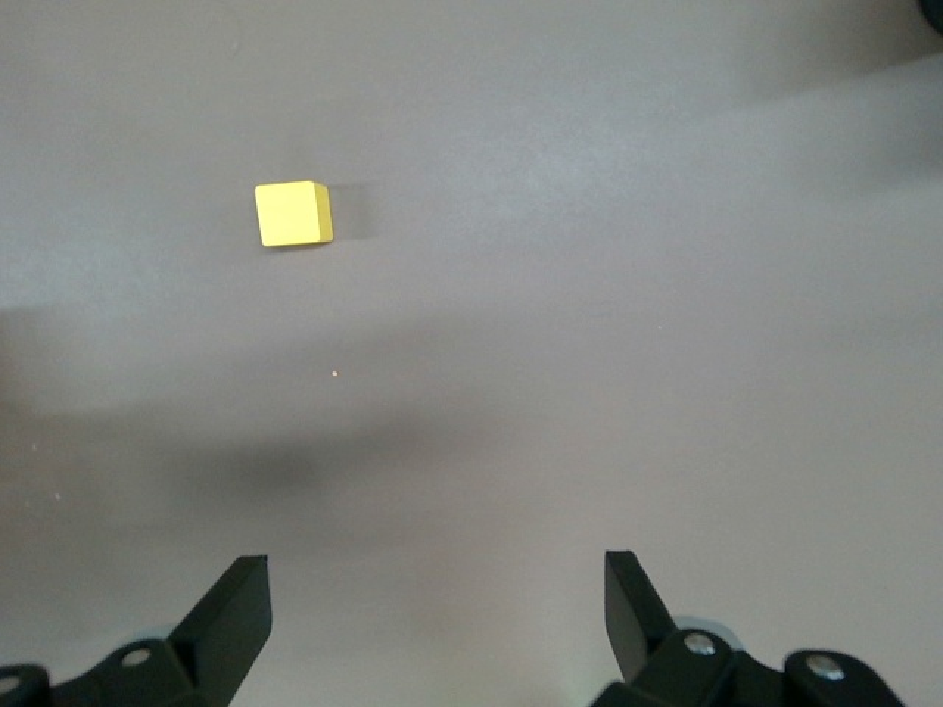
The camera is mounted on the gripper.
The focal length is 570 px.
Can you estimate how wide the block actually is? Tell me briefly. Probably around 60 mm.
